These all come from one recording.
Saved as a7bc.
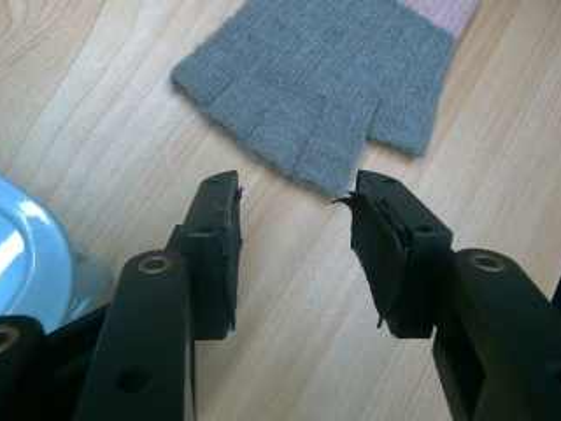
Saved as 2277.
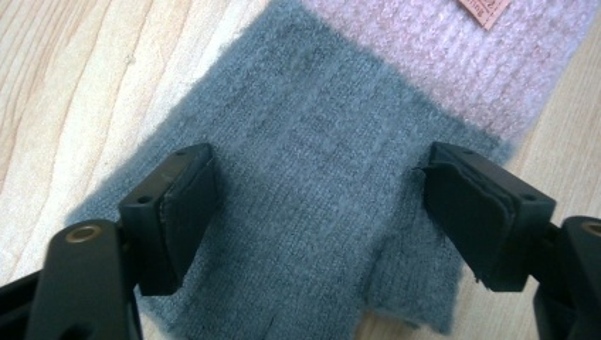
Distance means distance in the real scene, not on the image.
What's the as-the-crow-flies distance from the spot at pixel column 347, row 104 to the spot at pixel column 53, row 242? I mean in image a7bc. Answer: 14.6 centimetres
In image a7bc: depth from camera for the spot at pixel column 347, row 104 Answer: 18.2 centimetres
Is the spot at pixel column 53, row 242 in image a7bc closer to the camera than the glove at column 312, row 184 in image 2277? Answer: yep
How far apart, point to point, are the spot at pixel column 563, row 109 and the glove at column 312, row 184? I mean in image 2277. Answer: 10.4 centimetres
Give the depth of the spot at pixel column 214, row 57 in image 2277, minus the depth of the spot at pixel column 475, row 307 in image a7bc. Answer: 5.5 centimetres
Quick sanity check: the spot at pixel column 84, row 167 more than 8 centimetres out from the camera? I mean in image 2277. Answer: yep
